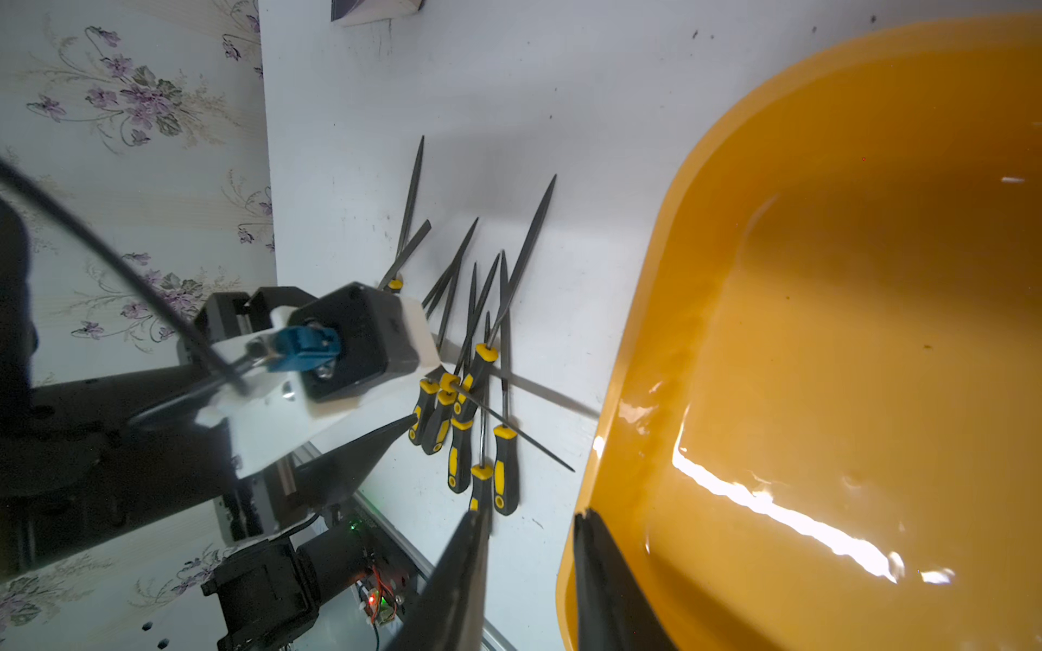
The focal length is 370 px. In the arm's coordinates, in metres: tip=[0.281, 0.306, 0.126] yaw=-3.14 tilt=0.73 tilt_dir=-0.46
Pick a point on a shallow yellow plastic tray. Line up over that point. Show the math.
Shallow yellow plastic tray: at (812, 480)
Where the gripper would land: (661, 409)
Gap right in the image ~ 0.059 m
Gap up in the image ~ -0.020 m
Image right, in the arm's axes = (cos(yaw), sin(yaw)) = (cos(-3.14), sin(-3.14)) = (-1.000, -0.002)
Image up, in the arm's axes = (-sin(yaw), cos(yaw)) = (0.002, -1.000)
Move = gap right * image right + gap up * image up = 0.059 * (-1.000, -0.002) + (-0.020) * (0.002, -1.000) = (-0.059, 0.020) m
New position = tip + move = (0.281, 0.306) + (-0.059, 0.020) = (0.222, 0.326) m
Length of the move = sqrt((-0.059)**2 + 0.020**2) = 0.062 m
Lined up before moving (within 0.02 m)? 0.062 >= 0.02, so no
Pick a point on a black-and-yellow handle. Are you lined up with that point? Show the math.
Black-and-yellow handle: at (508, 480)
Where the gripper would land: (661, 409)
Gap right in the image ~ -0.106 m
Gap up in the image ~ -0.080 m
Image right, in the arm's axes = (cos(yaw), sin(yaw)) = (cos(-3.14), sin(-3.14)) = (-1.000, -0.002)
Image up, in the arm's axes = (-sin(yaw), cos(yaw)) = (0.002, -1.000)
Move = gap right * image right + gap up * image up = -0.106 * (-1.000, -0.002) + (-0.080) * (0.002, -1.000) = (0.106, 0.080) m
New position = tip + move = (0.281, 0.306) + (0.106, 0.080) = (0.387, 0.386) m
Length of the move = sqrt(0.106**2 + 0.080**2) = 0.133 m
Lined up (within 0.02 m)? 0.133 >= 0.02, so no
